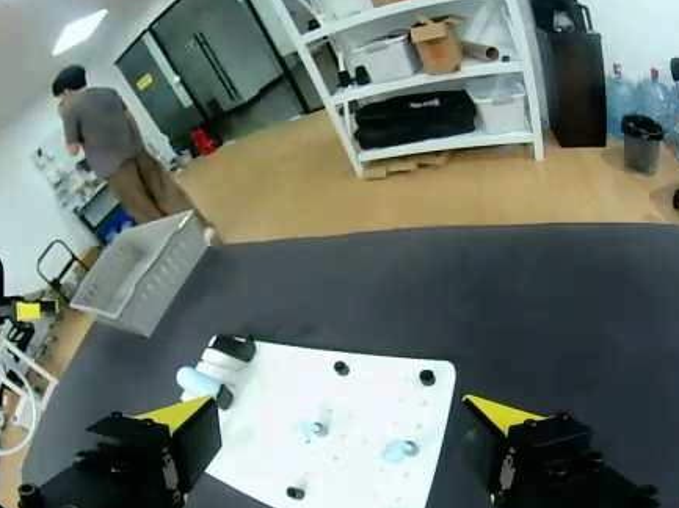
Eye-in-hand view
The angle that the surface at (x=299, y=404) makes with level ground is 1 deg.
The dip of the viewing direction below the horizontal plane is 37 deg.
